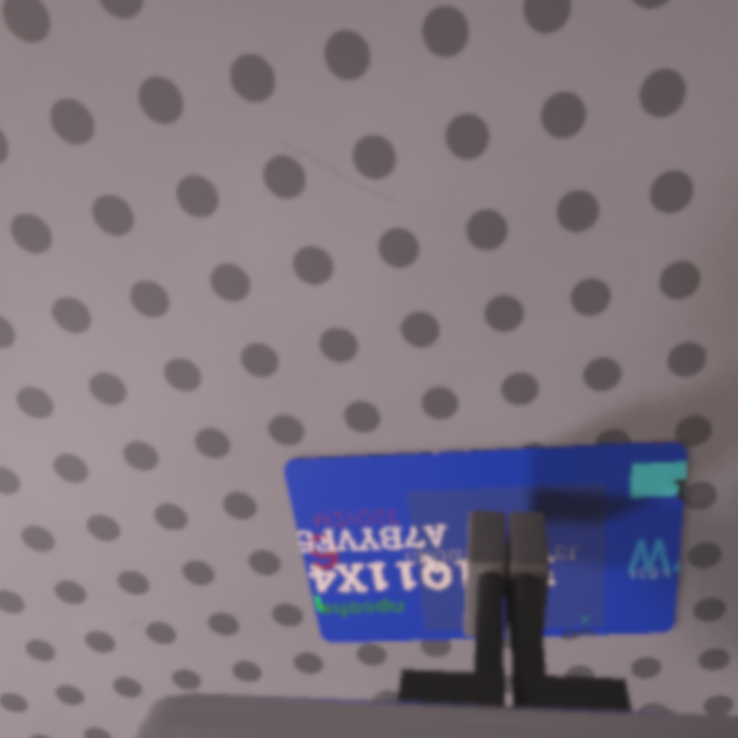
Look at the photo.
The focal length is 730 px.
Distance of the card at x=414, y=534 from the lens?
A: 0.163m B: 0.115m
A
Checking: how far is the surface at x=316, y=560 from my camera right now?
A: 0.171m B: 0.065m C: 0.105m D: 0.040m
A
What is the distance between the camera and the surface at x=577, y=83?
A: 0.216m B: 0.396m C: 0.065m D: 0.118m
D
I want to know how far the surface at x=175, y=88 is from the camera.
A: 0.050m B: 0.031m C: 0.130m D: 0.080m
C
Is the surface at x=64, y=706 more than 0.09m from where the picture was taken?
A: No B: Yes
B
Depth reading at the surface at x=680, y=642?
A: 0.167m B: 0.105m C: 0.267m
A
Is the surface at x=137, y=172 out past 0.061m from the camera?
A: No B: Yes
B
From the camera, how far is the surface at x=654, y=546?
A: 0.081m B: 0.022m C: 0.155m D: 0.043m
C
